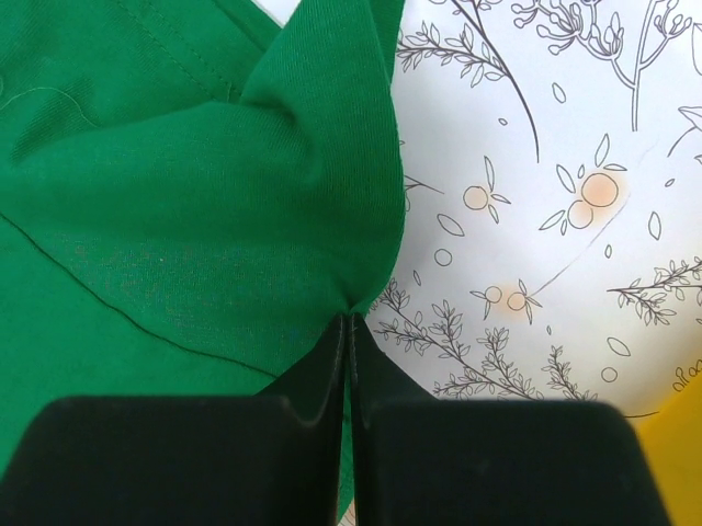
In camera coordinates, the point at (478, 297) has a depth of 15.3 cm.
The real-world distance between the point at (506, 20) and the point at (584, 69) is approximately 3.0 cm.
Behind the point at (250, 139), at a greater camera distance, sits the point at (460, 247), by 2.1 cm.
